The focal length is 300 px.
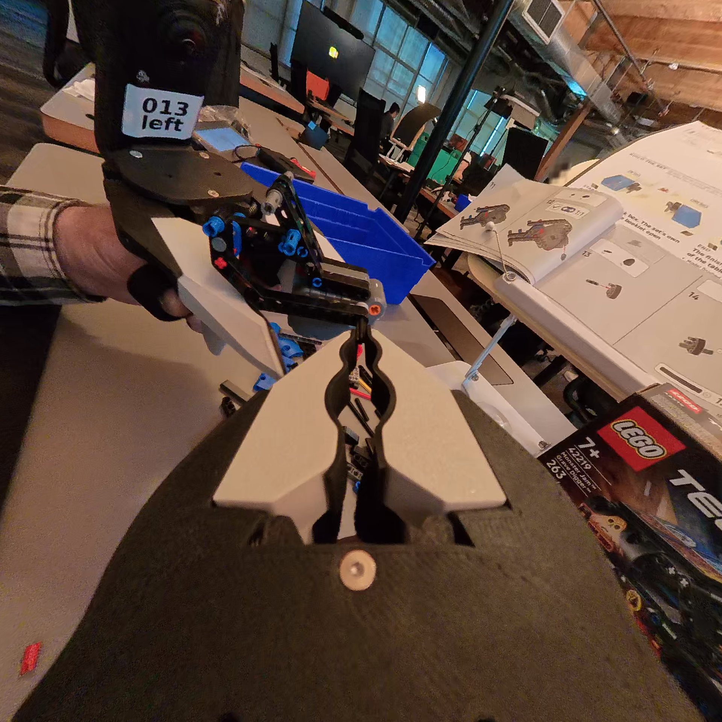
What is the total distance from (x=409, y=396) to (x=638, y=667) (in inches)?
2.52

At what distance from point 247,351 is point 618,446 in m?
0.231

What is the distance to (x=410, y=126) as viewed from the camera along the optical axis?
2739mm

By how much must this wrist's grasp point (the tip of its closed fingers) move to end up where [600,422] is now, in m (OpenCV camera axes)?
(0.158, 0.055, 0.048)

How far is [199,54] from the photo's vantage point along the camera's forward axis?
0.475ft

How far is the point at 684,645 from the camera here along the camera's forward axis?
17.1 centimetres

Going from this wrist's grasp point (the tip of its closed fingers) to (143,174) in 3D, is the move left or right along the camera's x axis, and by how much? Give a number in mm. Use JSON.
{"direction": "left", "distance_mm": 114}

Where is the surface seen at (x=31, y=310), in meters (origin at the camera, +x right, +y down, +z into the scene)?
(-0.269, -0.041, 0.247)

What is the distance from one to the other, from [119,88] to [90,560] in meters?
0.248

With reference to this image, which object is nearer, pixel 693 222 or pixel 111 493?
pixel 111 493

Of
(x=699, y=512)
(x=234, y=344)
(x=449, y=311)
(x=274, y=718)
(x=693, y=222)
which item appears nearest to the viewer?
(x=274, y=718)

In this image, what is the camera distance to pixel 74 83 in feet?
2.015

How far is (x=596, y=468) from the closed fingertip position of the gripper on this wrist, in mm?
186

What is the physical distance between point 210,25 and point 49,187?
1.403 feet

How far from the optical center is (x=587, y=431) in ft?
0.677

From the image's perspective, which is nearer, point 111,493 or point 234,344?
point 234,344

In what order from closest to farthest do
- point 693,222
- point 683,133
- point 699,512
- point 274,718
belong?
point 274,718
point 699,512
point 693,222
point 683,133

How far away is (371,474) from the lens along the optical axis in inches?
11.09

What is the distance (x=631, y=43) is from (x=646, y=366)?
7361 millimetres

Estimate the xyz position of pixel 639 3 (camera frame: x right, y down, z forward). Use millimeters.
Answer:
(3376, -4344, 3678)

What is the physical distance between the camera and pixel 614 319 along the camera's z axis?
0.292 m

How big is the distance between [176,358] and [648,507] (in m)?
0.378

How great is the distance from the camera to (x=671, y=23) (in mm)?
4100

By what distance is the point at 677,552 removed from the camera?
6.79 inches

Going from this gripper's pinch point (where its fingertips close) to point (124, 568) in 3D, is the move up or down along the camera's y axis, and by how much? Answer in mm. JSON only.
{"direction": "down", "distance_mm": 51}

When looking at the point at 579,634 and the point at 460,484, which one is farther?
the point at 460,484

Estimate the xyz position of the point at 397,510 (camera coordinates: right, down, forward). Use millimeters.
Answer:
(9, 38, 76)
